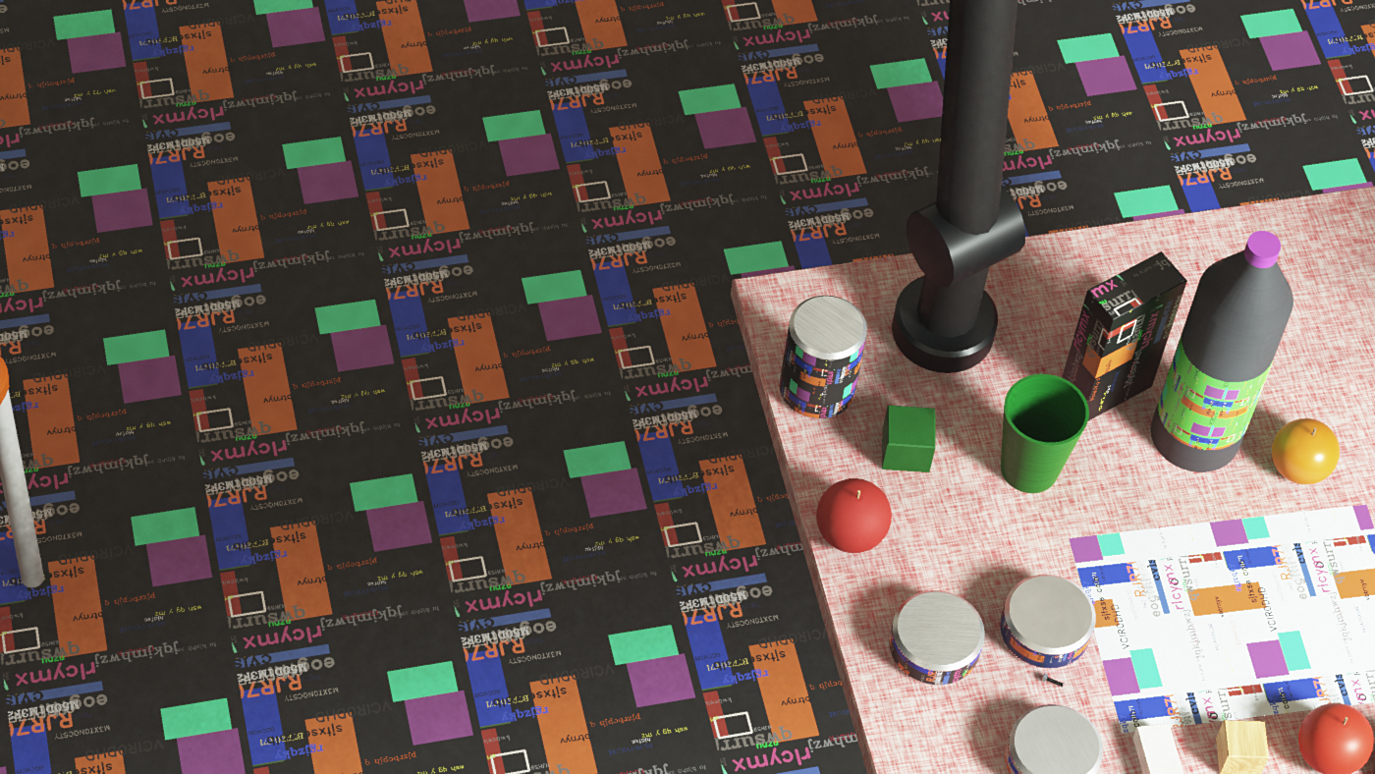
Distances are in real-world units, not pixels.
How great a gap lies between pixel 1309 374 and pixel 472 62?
1690 mm

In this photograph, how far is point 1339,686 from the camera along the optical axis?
2.993m

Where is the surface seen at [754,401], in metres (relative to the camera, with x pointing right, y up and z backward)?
(0.089, -0.019, -4.249)

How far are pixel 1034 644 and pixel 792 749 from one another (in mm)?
1047

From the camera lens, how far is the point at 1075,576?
9.975ft

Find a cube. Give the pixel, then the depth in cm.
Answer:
[908,438], 305.9 cm

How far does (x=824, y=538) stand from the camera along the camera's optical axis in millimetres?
3020

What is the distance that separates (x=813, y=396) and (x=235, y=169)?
1543 millimetres

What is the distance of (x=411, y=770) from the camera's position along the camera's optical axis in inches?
154.06

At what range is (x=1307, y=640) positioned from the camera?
3.018 metres

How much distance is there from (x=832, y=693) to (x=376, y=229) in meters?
0.915

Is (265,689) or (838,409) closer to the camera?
(838,409)

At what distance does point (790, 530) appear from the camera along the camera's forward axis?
163.02 inches

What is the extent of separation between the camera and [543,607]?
13.297ft

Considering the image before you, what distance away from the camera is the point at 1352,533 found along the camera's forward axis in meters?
3.088

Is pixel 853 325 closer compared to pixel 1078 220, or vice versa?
pixel 853 325

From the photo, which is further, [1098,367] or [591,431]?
[591,431]

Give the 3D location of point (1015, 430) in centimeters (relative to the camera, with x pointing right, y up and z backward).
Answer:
(30.5, -4.1, -300.4)

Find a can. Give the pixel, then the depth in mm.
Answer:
[1047, 621], 2970 mm
